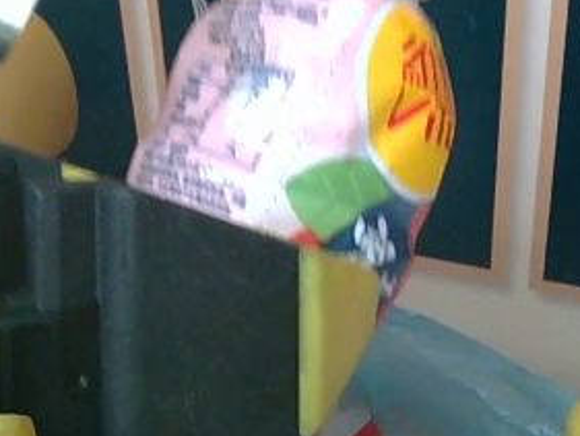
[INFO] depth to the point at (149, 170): 175 mm
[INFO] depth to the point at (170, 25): 722 mm
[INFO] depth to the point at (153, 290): 133 mm
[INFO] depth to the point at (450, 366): 331 mm
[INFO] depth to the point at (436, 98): 181 mm
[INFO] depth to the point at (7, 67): 831 mm
